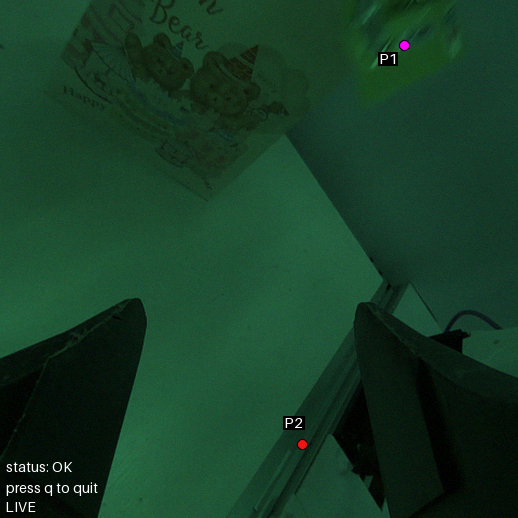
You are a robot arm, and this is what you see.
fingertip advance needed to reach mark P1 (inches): 4.1
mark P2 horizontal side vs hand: right
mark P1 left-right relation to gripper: right
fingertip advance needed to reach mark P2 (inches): 2.3
